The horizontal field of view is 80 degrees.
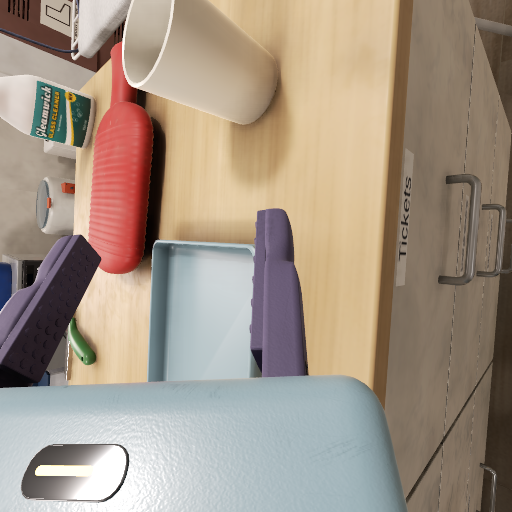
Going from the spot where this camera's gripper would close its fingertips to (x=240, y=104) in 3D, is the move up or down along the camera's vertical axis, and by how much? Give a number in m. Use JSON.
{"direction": "up", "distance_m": 0.120}

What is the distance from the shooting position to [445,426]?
0.446 m

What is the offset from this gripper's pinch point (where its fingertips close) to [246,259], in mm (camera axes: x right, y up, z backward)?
(-10, -15, -177)

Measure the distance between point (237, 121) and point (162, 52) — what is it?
0.335 feet

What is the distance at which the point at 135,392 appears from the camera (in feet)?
0.197

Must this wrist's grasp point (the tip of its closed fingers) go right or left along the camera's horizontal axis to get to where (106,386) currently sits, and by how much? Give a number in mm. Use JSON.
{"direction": "left", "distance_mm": 32}

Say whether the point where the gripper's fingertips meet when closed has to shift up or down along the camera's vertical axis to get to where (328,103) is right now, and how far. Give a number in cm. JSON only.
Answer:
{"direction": "up", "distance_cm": 10.8}

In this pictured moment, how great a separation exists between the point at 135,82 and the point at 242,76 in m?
0.084

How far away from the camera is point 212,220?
1.117 ft

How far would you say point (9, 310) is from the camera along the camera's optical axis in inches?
3.97

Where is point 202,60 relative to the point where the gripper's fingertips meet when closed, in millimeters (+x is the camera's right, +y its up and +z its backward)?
(-40, 129, -100)

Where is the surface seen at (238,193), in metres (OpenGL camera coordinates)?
(-0.018, 0.064, -0.311)

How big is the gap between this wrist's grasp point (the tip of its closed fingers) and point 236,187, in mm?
205

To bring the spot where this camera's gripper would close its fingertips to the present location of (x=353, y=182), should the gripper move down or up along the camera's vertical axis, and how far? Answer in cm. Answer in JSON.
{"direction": "up", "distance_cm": 4.2}

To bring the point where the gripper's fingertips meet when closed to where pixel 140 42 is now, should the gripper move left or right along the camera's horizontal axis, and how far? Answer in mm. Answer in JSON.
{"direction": "left", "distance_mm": 97}

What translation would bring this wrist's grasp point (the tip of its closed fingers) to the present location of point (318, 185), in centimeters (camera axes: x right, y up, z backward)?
(4.9, 4.5, -12.6)

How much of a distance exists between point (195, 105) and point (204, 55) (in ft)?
0.146

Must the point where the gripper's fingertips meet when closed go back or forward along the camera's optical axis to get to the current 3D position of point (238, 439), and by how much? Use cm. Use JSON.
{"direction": "back", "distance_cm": 6.8}

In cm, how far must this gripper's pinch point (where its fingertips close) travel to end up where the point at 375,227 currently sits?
12.4

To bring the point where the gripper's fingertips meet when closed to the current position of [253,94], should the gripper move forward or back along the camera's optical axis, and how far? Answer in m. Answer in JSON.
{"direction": "forward", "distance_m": 0.144}
